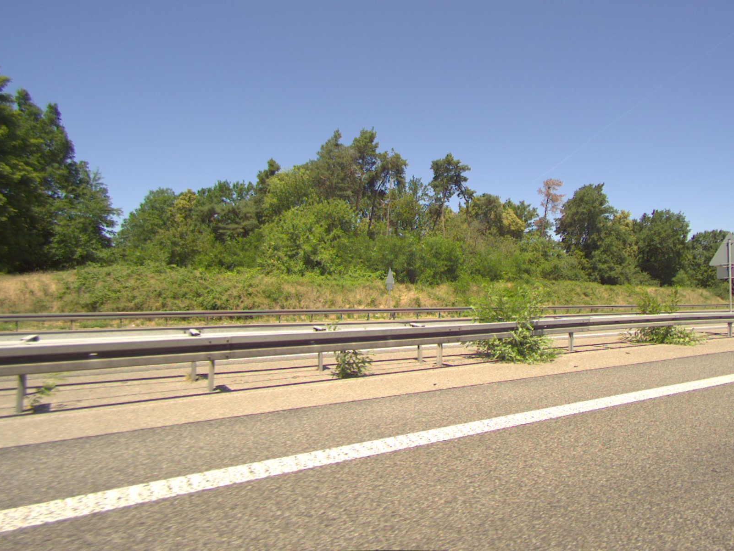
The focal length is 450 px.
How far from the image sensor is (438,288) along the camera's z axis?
37.1m

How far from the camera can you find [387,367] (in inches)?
302

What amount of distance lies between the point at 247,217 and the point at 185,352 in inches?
2384

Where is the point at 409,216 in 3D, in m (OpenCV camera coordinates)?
(6.56, -8.56, 68.77)

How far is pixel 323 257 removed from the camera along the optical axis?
37241mm

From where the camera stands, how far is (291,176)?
155 ft

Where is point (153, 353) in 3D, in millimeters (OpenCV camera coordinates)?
(-2540, 898, 5559)

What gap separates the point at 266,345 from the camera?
6265 millimetres

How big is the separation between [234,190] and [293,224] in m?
39.1

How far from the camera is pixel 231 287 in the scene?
1112 inches

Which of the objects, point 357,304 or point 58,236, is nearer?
point 357,304

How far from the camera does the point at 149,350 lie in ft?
18.3

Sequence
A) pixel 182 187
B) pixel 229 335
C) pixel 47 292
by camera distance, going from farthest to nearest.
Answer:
pixel 182 187, pixel 47 292, pixel 229 335

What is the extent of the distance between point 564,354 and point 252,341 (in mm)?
6221

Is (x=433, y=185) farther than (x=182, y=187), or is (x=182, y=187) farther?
(x=182, y=187)

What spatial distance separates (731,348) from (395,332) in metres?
8.23

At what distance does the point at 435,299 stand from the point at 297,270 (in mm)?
10971

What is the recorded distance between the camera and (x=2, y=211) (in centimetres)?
2821

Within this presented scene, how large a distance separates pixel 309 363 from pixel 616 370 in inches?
205

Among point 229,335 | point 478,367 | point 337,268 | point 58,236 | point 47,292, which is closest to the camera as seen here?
point 229,335

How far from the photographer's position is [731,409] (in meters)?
5.12

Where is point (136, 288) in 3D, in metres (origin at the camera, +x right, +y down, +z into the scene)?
(-12.72, 0.69, 25.97)

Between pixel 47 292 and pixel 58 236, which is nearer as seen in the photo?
pixel 47 292
